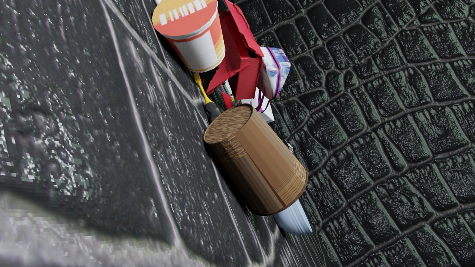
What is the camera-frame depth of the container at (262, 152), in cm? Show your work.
Edges: (224, 111), (289, 206)
True span across the view ~ 20.6 cm
Apparent span = sqrt((289 - 224)**2 + (206 - 111)**2) = 115 px
Focal length ~ 340 px
Depth = focal length * true span / apparent span = 340 * 20.6 / 115 = 60.9 cm
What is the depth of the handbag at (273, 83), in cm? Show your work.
Edges: (268, 47), (263, 112)
True span across the view ~ 16.5 cm
Apparent span = sqrt((268 - 263)**2 + (112 - 47)**2) = 65 px
Depth = focal length * true span / apparent span = 340 * 16.5 / 65 = 86.3 cm
